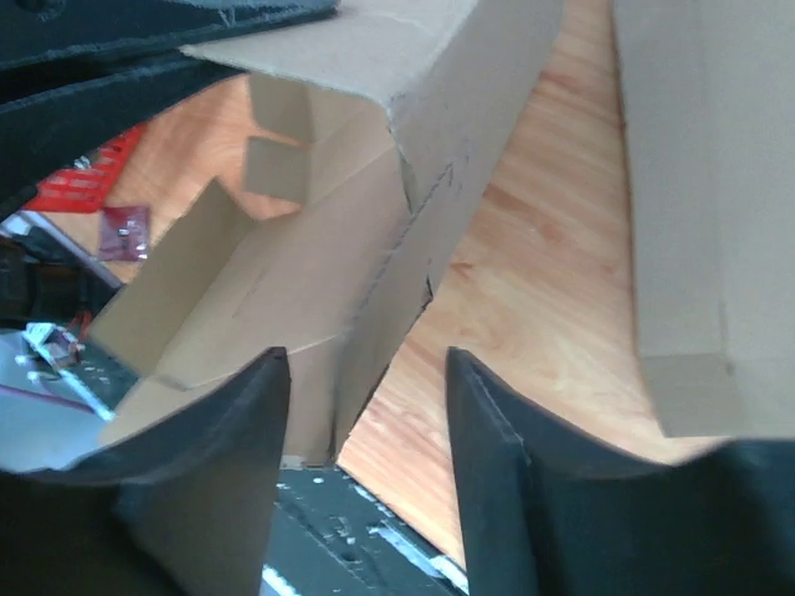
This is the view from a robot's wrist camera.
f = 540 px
Right now, the cardboard at pixel <760, 83> is 39 cm from the gripper tips.
